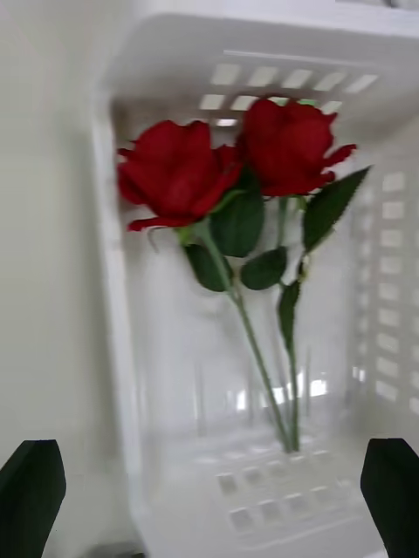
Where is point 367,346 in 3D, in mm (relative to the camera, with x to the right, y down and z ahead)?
(163, 67, 343)

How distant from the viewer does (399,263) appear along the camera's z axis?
303 millimetres

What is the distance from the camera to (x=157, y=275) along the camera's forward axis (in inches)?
11.26

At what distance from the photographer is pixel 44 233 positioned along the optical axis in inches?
10.52

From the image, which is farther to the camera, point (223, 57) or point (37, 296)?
point (37, 296)

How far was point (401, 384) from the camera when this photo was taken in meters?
0.314

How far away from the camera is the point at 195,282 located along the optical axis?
29.4 cm

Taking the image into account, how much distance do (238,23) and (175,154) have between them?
76mm

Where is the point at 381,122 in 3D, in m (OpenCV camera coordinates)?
(0.152, -0.137, 0.294)

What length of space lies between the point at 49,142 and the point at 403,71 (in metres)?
0.255

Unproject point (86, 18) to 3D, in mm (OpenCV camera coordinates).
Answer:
(-88, -196, 254)

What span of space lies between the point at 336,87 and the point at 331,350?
9.11 inches

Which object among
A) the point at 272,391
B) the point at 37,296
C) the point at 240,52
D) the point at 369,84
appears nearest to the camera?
the point at 240,52

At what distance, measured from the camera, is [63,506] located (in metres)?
0.301

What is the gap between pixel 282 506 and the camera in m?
0.282

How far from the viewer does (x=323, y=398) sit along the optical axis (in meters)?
0.344

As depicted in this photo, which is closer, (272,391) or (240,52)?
(240,52)

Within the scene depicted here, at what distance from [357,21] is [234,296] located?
0.621 ft

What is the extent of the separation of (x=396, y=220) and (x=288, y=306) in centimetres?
12.9

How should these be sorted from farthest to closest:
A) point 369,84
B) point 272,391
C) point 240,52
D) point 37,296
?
1. point 272,391
2. point 37,296
3. point 369,84
4. point 240,52

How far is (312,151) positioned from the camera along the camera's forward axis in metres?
0.230

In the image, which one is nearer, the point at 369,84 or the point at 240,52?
the point at 240,52

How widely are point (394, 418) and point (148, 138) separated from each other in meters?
0.329
